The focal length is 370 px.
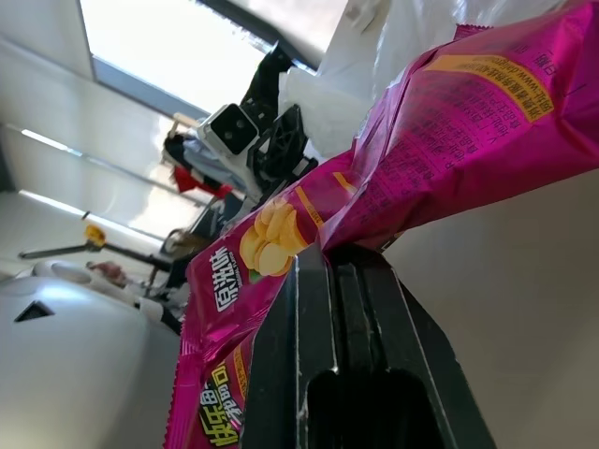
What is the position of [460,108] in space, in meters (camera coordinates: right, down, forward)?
(0.036, -0.025, 0.079)

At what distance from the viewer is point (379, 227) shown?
3.02 inches

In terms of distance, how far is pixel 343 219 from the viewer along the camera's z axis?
3.09 inches

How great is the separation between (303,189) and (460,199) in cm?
7.3

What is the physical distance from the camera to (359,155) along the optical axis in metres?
0.13

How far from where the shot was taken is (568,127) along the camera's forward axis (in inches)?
2.73

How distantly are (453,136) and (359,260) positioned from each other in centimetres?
3.2

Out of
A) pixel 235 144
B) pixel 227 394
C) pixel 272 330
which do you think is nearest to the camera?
pixel 272 330

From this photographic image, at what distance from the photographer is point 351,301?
0.218ft

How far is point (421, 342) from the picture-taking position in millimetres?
61

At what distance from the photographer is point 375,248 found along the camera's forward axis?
8.1 cm

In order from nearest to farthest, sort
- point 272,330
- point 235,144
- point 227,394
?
point 272,330 < point 227,394 < point 235,144

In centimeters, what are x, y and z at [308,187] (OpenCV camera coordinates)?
(0.5, -1.4, 14.0)

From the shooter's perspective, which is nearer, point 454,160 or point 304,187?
point 454,160

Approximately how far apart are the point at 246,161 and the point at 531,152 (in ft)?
0.98

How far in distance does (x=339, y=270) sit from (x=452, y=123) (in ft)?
0.13

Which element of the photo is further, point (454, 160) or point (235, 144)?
point (235, 144)

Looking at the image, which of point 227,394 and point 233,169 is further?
point 233,169

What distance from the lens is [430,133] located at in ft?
0.26

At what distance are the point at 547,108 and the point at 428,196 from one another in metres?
0.03

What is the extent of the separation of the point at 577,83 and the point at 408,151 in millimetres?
34

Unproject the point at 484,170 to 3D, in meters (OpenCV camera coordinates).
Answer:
(0.037, -0.010, 0.072)

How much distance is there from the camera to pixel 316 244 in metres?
0.08
